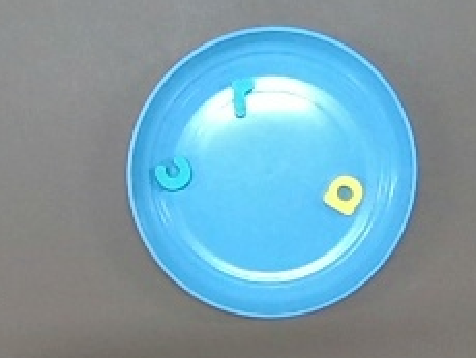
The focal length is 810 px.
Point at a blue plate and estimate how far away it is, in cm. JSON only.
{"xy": [270, 170], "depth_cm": 56.7}
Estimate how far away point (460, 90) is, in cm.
55.9
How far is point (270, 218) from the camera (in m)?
0.573
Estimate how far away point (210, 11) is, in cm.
55.2
